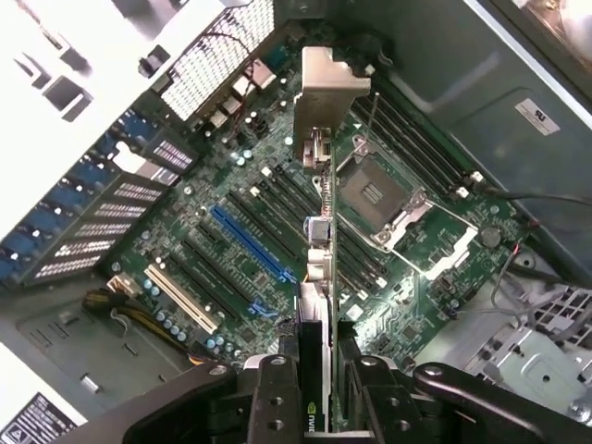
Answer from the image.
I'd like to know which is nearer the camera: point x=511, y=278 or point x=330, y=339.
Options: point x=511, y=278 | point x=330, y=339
point x=330, y=339
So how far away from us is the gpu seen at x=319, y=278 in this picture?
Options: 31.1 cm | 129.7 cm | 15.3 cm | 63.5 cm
15.3 cm
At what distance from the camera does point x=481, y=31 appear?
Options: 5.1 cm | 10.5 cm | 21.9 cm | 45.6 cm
21.9 cm
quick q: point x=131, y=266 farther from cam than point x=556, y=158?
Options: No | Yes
Yes
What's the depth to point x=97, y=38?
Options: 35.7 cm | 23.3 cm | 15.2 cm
35.7 cm
